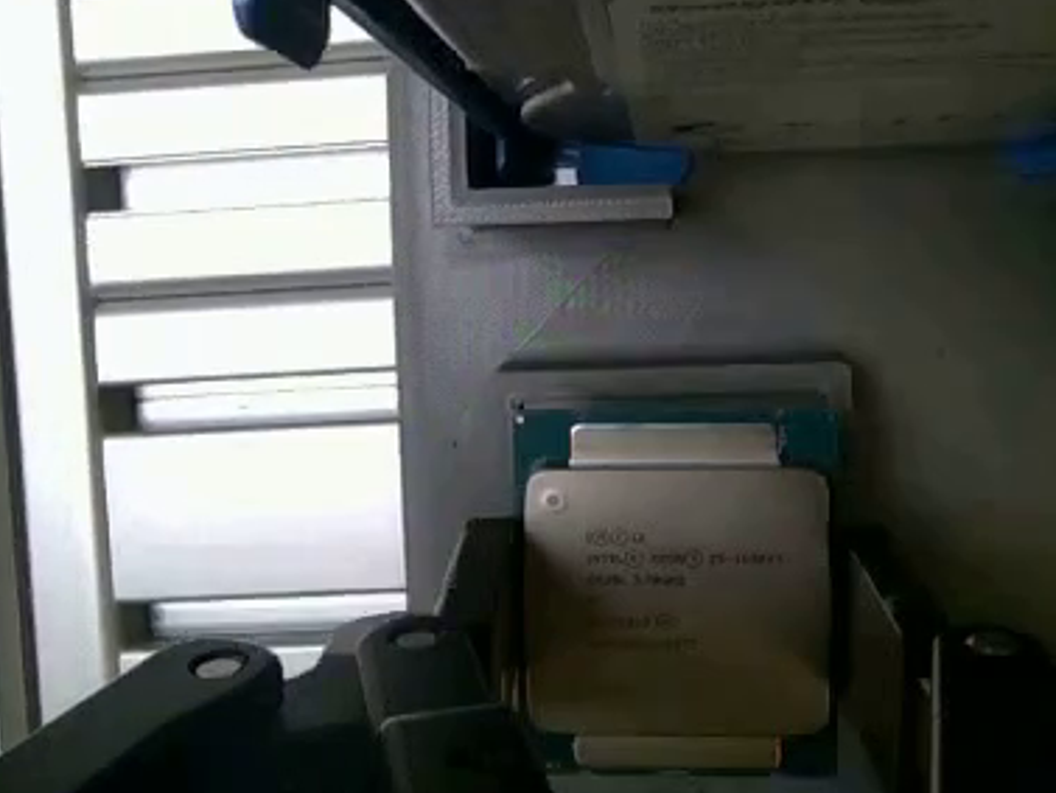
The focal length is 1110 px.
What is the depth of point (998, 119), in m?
0.14
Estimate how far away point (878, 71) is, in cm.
10.4
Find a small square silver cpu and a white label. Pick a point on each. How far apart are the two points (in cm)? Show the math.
Small square silver cpu: at (676, 581), depth ≈ 14.3 cm
White label: at (900, 49), depth ≈ 9.3 cm
Difference across the image ≈ 6.2 cm
Depth difference = 14.3 − 9.3 = 5.0 cm
Total distance = √(difference across the image² + depth difference²) = √(6.2² + 5.0²) = 8.0 cm
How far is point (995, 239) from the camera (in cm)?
18.2
